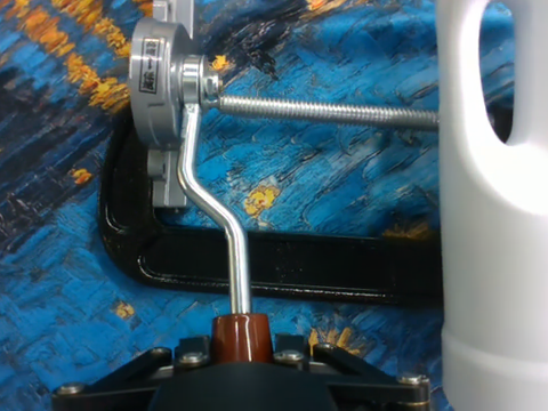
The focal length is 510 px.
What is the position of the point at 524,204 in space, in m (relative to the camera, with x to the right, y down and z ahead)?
(0.118, 0.000, 0.251)

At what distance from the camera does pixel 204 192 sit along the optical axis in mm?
281

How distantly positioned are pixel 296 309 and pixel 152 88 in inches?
6.88

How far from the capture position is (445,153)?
0.919ft

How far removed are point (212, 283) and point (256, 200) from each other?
2.50 inches

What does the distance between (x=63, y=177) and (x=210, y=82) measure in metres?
0.14

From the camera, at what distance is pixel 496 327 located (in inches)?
10.40

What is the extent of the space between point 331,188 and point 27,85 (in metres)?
0.22

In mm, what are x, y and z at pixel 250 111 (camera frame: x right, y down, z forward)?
(-15, -60, 329)

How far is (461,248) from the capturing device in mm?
278

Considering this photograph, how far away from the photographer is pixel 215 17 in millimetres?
353

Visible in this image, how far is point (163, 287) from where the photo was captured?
34.1 centimetres

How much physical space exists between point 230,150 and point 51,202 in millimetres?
130

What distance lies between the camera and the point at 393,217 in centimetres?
35.1

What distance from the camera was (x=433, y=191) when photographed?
350 millimetres

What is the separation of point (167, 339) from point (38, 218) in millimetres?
124

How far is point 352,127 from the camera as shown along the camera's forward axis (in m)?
0.35

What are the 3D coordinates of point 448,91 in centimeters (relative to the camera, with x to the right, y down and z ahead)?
(9.2, -6.0, 27.7)
